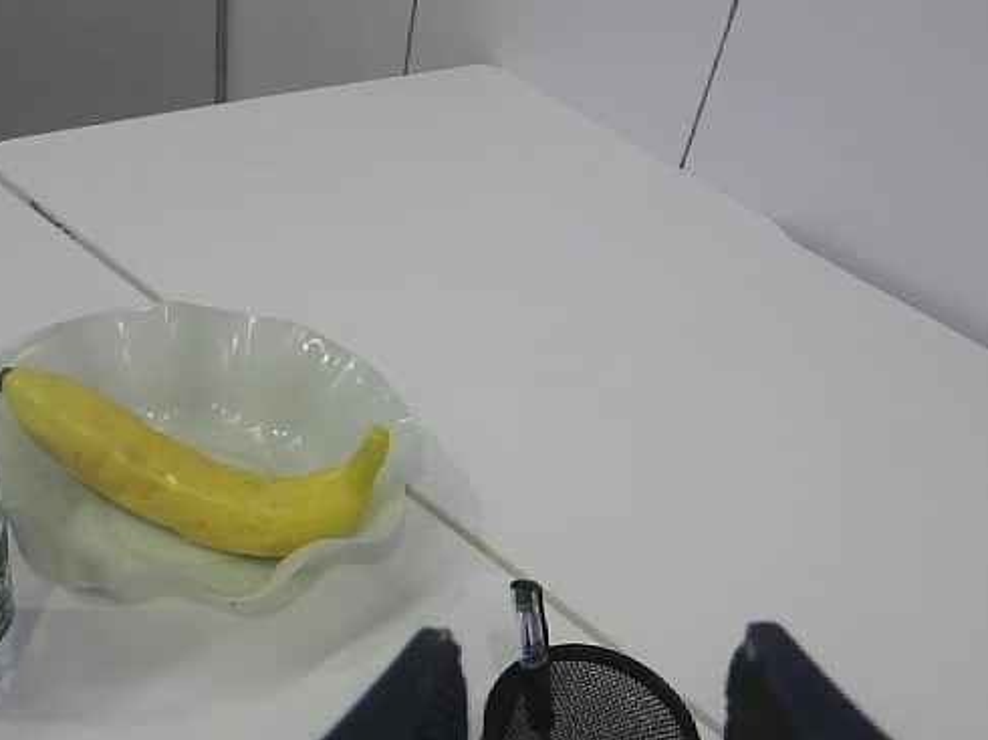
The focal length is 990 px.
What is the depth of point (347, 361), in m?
0.582
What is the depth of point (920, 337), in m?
0.918
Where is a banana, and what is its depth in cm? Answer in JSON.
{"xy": [224, 509], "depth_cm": 49.3}
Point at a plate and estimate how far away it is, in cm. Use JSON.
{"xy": [257, 392], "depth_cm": 58.3}
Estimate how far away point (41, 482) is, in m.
0.495
